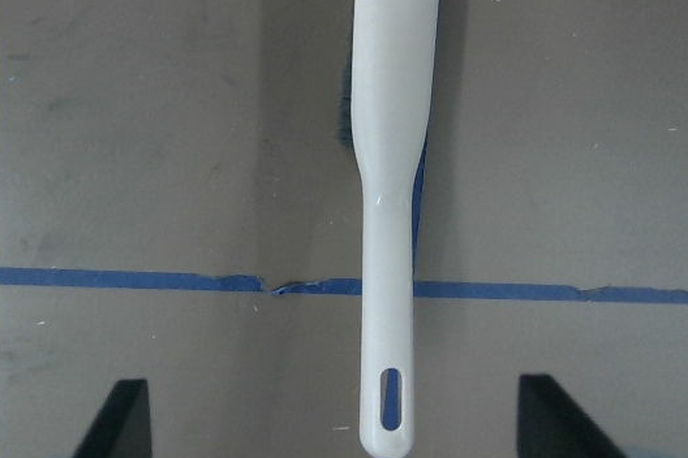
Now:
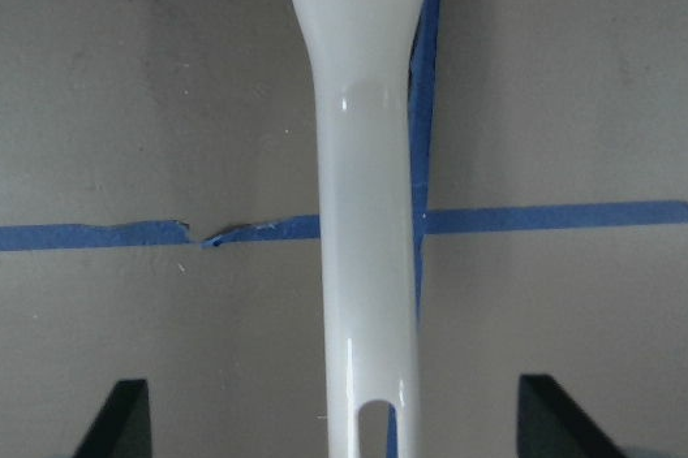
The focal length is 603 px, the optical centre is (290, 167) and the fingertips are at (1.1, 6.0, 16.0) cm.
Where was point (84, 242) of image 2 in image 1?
[195, 286]
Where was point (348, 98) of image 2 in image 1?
[383, 200]
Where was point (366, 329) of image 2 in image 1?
[388, 329]
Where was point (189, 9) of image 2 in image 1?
[283, 147]
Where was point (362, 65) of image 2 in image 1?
[392, 182]
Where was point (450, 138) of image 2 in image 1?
[429, 235]
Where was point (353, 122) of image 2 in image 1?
[385, 215]
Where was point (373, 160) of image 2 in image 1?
[394, 236]
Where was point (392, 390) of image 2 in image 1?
[401, 367]
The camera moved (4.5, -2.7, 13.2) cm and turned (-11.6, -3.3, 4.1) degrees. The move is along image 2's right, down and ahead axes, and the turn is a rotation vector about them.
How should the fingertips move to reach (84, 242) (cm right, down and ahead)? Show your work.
Same point in image 1: (195, 286)
Lens distortion: small
Without the rotation = (195, 286) rotated by (11.6, 3.3, -4.1) degrees = (236, 167)
Disparity in x = 236 - 84 = 152 px
Pixels from centre = 236 - 290 = -54 px
Depth = (focal length × move right - pixels from centre × move ahead) / disparity = (603 × 4.5 - (-54) × 13.2) / 152 = (2713.5 - (-712.8)) / 152 = 3426.3 / 152 = 22.5 cm
Right of the camera = (x - centre x) × depth / focal length = (84 - 290) × 22.5 / 603 = -7.7 cm
Down from the camera = (y - centre y) × depth / focal length = (242 - 167) × 22.5 / 603 = 2.8 cm
Offset = (right, down, depth) - fingertips = (-7.7, 2.8, 22.5) - (1.1, 6.0, 16.0) = (-8.8, -3.2, 6.5) cm
If I closed now, would that point be between the fingertips? no
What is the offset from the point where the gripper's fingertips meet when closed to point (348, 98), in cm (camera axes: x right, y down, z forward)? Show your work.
Same point in image 1: (383, 200)
Lens distortion: small
Without the rotation = (383, 200) rotated by (11.6, 3.3, -4.1) degrees = (418, 69)
Disparity in x = 418 - 348 = 70 px
Pixels from centre = 418 - 290 = 128 px
Depth = (focal length × move right - pixels from centre × move ahead) / disparity = (603 × 4.5 - 128 × 13.2) / 70 = (2713.5 - 1689.6) / 70 = 1023.9 / 70 = 14.6 cm
Right of the camera = (x - centre x) × depth / focal length = (348 - 290) × 14.6 / 603 = 1.4 cm
Down from the camera = (y - centre y) × depth / focal length = (98 - 167) × 14.6 / 603 = -1.7 cm
Offset = (right, down, depth) - fingertips = (1.4, -1.7, 14.6) - (1.1, 6.0, 16.0) = (0.3, -7.7, -1.4) cm
If I closed now, would that point be between the fingertips? no
